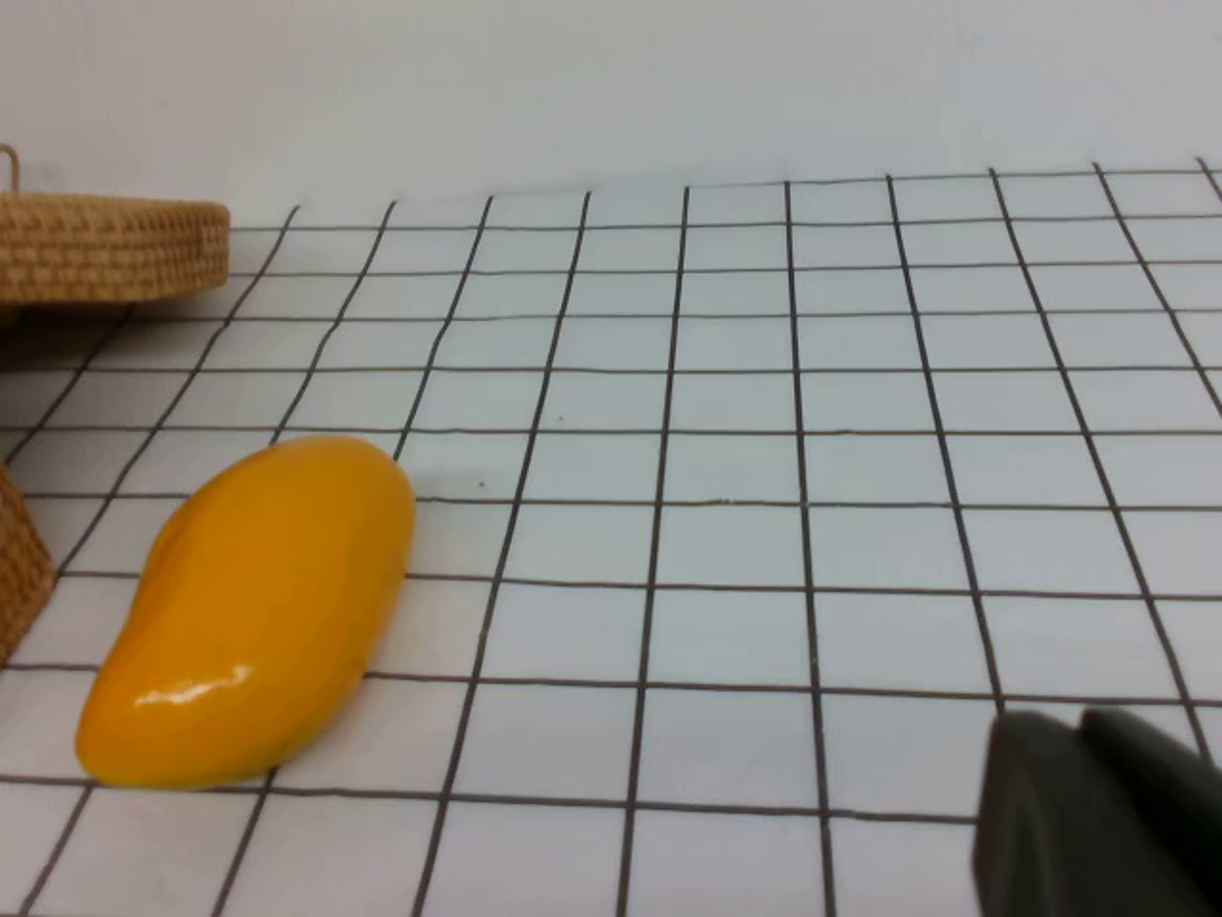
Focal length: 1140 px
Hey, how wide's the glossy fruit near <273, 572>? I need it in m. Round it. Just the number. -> 0.07
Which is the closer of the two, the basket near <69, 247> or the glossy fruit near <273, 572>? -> glossy fruit
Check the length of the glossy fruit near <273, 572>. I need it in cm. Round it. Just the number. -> 11
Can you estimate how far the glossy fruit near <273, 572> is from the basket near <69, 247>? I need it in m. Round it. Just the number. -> 0.16
